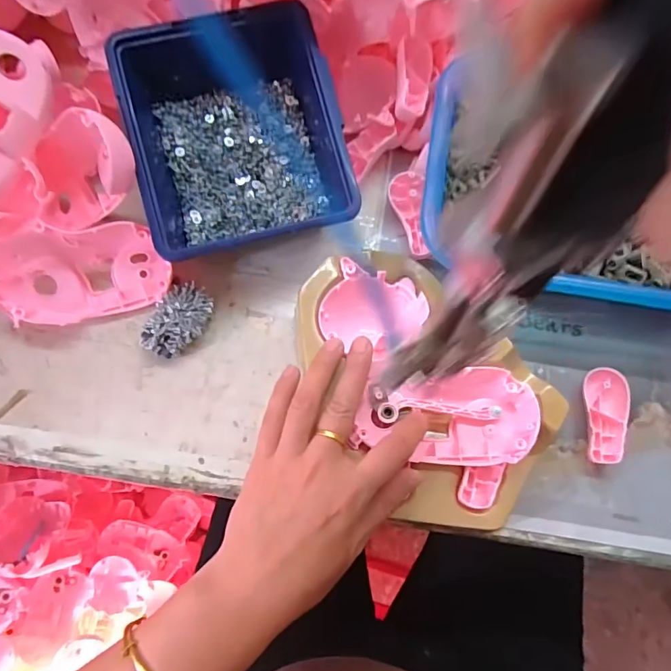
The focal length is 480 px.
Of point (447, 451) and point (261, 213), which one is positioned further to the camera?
point (261, 213)

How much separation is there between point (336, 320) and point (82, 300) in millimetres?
193

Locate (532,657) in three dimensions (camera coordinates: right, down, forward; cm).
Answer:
(16.3, 26.5, 38.3)

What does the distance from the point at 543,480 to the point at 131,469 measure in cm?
29.0

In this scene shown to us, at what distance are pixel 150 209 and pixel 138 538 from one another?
0.568 meters

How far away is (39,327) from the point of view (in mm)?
355

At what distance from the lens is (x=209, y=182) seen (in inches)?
14.96

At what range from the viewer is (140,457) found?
0.334 m

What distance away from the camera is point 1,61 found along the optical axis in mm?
314

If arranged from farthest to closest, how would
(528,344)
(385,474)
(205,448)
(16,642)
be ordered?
1. (16,642)
2. (528,344)
3. (205,448)
4. (385,474)

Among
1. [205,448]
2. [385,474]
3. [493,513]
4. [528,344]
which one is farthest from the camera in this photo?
[528,344]

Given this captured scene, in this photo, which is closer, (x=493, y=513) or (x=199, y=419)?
(x=493, y=513)

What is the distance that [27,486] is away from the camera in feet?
2.161

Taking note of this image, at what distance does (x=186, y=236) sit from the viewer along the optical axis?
1.190 ft

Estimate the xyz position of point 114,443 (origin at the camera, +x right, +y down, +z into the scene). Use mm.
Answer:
(-156, 77, 335)

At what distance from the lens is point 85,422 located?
33.8 centimetres

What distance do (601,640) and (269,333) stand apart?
3.357ft

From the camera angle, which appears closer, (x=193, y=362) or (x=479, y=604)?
(x=193, y=362)

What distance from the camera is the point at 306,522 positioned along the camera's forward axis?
25.0cm

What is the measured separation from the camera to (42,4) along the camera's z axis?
1.157ft

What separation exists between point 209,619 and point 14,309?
0.246 meters

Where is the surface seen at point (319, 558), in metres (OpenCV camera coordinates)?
(-0.009, 0.118, 0.249)

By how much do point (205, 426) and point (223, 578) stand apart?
4.75 inches
